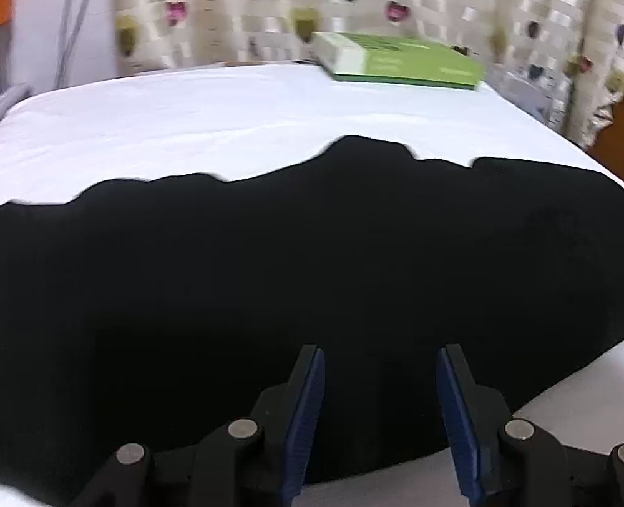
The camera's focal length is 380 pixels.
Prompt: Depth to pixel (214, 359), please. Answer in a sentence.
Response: That's 15.2cm.

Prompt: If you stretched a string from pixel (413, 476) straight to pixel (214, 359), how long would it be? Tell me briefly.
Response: Best guess: 9.2cm.

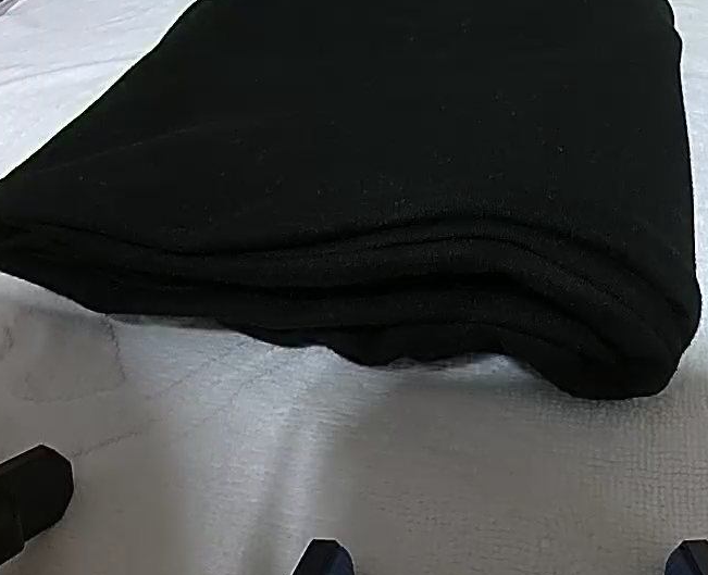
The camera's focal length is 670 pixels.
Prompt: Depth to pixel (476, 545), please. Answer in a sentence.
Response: That's 11.8cm.

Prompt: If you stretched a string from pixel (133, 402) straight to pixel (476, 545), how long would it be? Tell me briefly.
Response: Best guess: 9.2cm.

